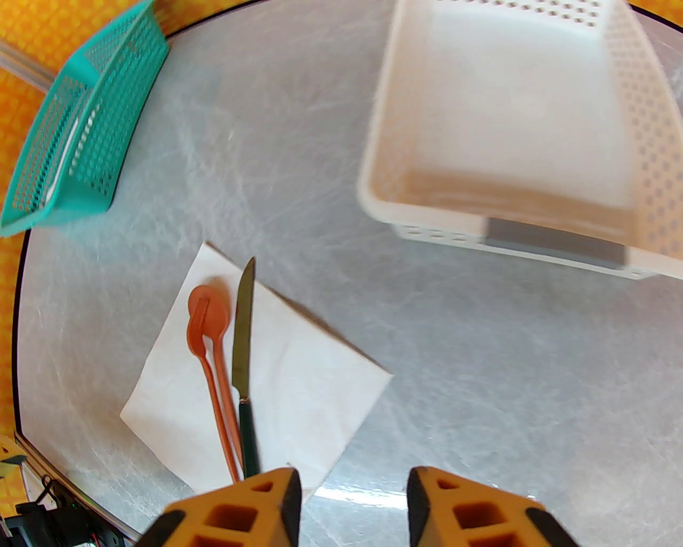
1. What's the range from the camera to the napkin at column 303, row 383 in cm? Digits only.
25.7
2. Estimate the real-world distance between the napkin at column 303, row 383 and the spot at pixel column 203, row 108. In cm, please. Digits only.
31.4
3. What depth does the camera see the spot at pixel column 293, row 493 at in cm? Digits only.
7.9
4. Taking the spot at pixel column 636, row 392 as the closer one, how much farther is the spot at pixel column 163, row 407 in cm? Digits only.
10.3
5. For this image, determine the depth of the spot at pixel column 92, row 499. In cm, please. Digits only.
31.9
